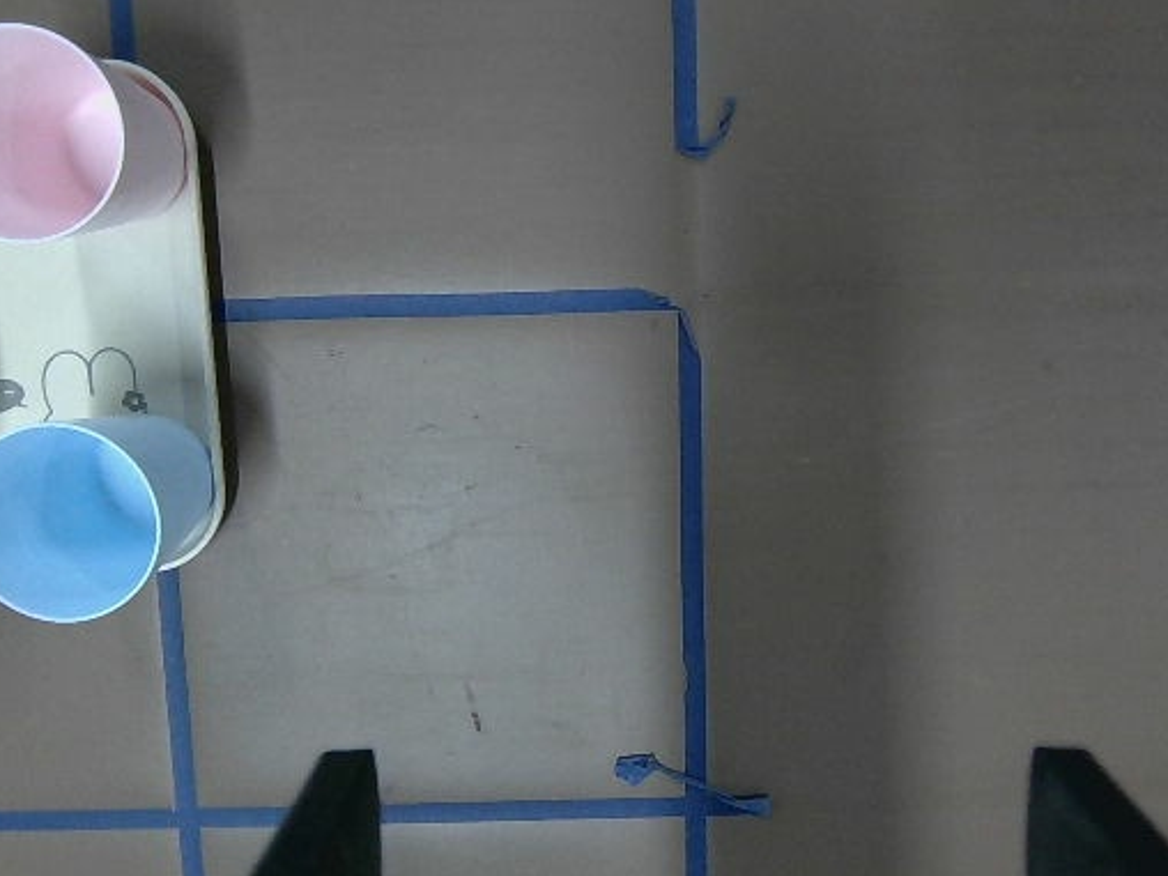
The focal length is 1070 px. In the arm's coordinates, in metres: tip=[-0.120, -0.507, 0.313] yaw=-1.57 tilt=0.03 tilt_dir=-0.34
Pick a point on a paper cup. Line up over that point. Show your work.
Paper cup: at (40, 141)
Where the gripper would land: (658, 450)
Offset right in the image ≈ -0.257 m
Offset up in the image ≈ 0.141 m
Image right, in the arm's axes = (cos(yaw), sin(yaw)) = (cos(-1.57), sin(-1.57)) = (0.001, -1.000)
Image up, in the arm's axes = (-sin(yaw), cos(yaw)) = (1.000, 0.001)
Move = offset right × image right + offset up × image up = -0.257 × (0.001, -1.000) + 0.141 × (1.000, 0.001) = (0.141, 0.257) m
New position = tip + move = (-0.120, -0.507) + (0.141, 0.257) = (0.021, -0.250) m
Length of the move = √(0.141² + 0.257²) = 0.293 m
Already lined up (within 0.02 m)? 0.293 ≥ 0.02, so no
